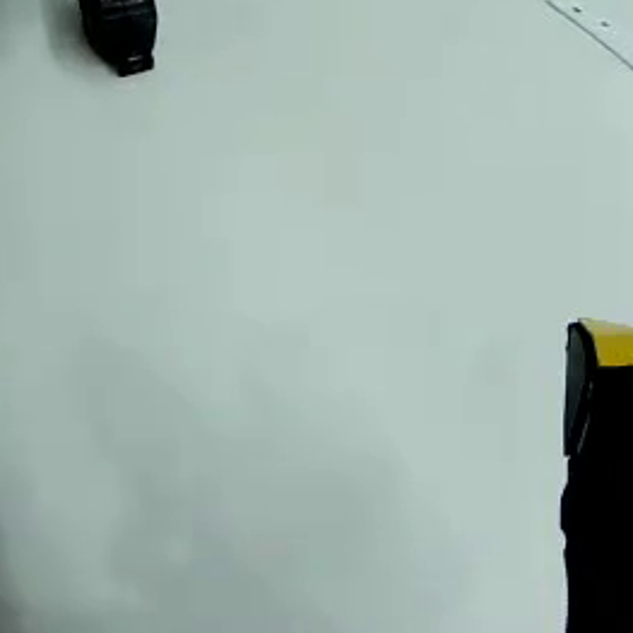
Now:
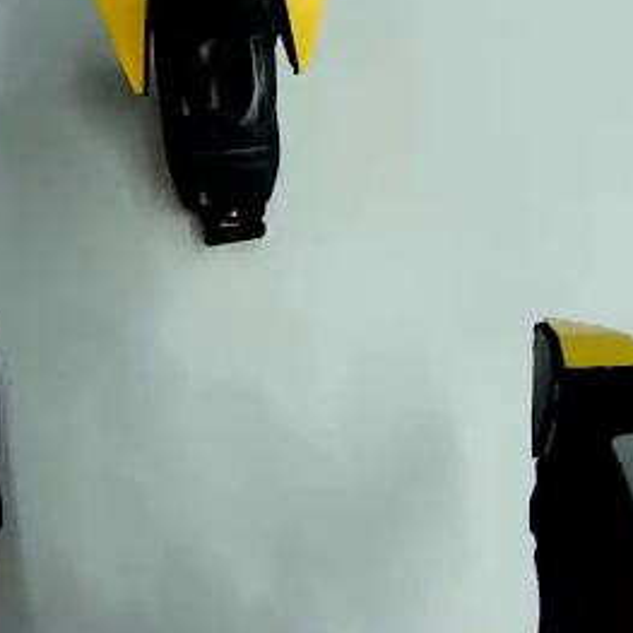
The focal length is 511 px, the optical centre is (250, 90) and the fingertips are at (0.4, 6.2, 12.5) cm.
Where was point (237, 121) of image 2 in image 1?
out of view
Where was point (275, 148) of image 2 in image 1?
[154, 12]
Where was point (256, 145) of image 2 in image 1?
[143, 8]
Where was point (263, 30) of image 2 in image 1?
out of view
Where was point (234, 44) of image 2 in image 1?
out of view
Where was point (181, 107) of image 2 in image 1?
out of view
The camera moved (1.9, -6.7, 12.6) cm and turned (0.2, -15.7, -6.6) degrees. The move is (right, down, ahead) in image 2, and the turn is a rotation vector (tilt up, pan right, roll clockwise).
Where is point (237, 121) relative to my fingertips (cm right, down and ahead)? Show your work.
Same point in image 1: out of view, so can't triangulate
Depth ~ 17.6 cm
Right of the camera = (x - centre x) * depth / focal length = (237 - 250) * 17.6 / 511 = -0.4 cm
Down from the camera = (y - centre y) * depth / focal length = (121 - 90) * 17.6 / 511 = 1.1 cm
From the fingertips = (right, down, depth) - fingertips = (-0.4, 1.1, 17.6) - (0.4, 6.2, 12.5) = (-0.8, -5.1, 5.1) cm
Would closing now pinch that exact spot? no
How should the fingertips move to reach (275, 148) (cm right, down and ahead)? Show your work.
Same point in image 1: (154, 12)
Lens distortion: small
Corrected for the turn = (154, 12) rotated by (-0.2, 15.7, 6.6) degrees = (304, 12)
Disparity in y = 12 - 148 = -136 px
Pixels from centre = 12 - 90 = -78 px
Depth = (focal length * move down - pixels from centre * move ahead) / disparity = (511 * (-6.7) - (-78) * 12.6) / (-136) = (-3423.7 - (-982.8)) / (-136) = -2440.9 / (-136) = 17.9 cm
Right of the camera = (x - centre x) * depth / focal length = (275 - 250) * 17.9 / 511 = 0.9 cm
Down from the camera = (y - centre y) * depth / focal length = (148 - 90) * 17.9 / 511 = 2.0 cm
From the fingertips = (right, down, depth) - fingertips = (0.9, 2.0, 17.9) - (0.4, 6.2, 12.5) = (0.5, -4.2, 5.4) cm
Would closing now pinch that exact spot? no
